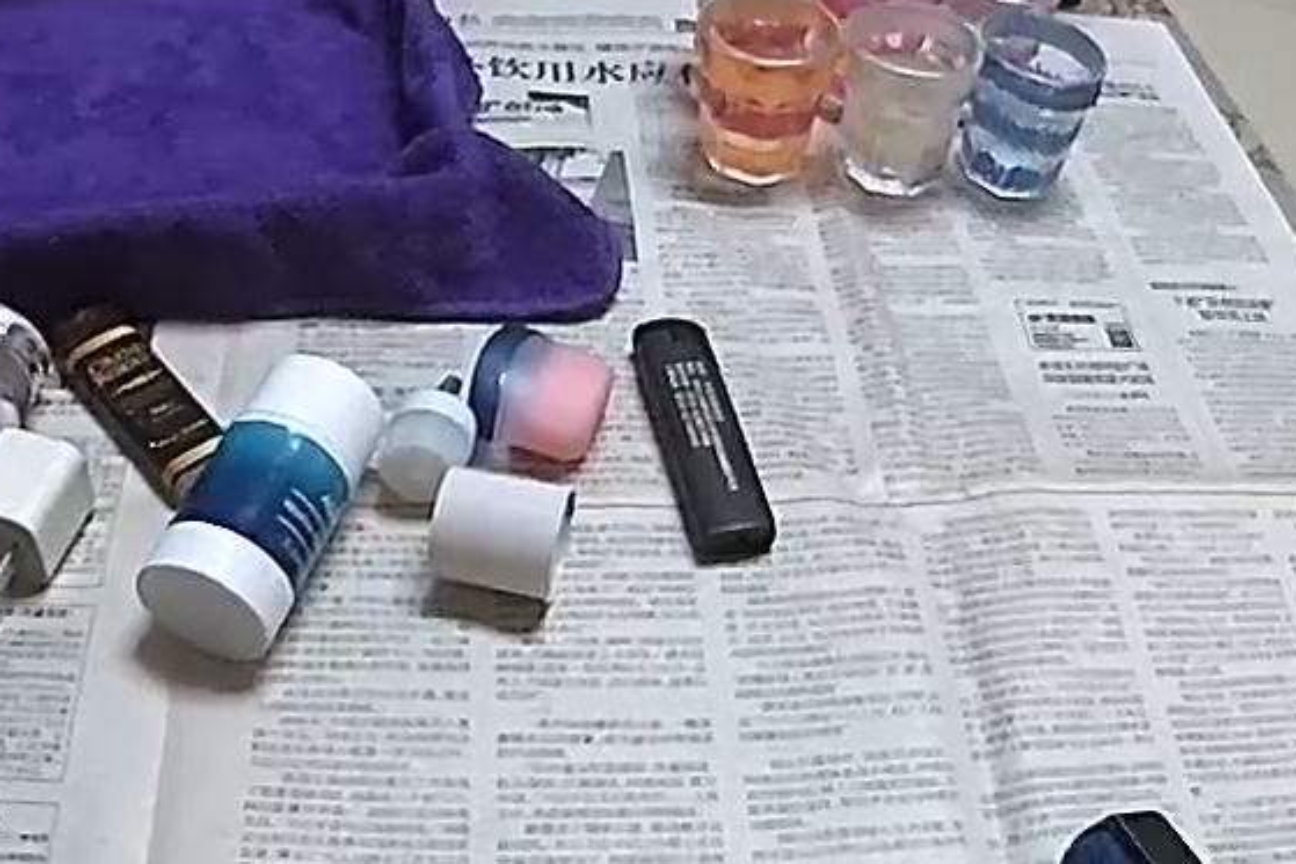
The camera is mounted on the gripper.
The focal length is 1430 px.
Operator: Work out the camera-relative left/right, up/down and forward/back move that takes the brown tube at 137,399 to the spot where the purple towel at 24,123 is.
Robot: 2.6 inches to the left, 3.9 inches up, 4.0 inches forward
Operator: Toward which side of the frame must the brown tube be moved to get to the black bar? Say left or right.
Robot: right
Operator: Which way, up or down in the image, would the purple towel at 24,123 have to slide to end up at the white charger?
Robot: down
